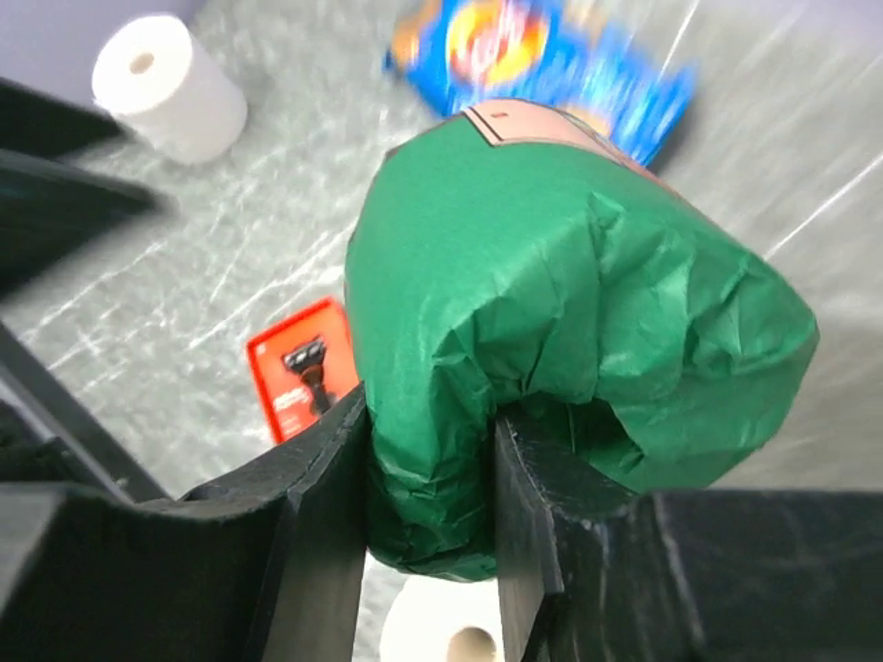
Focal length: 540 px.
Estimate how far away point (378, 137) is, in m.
0.568
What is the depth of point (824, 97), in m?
0.474
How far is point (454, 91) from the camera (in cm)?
52.0
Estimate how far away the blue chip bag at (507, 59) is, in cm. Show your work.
Actual size ≈ 29.3 cm
Edge pixels: (395, 32), (688, 103)
Size in the image = sqrt((688 - 395)^2 + (103 - 32)^2) = 301 px
Depth = focal length * actual size / size in the image = 540 * 29.3 / 301 = 52.6 cm
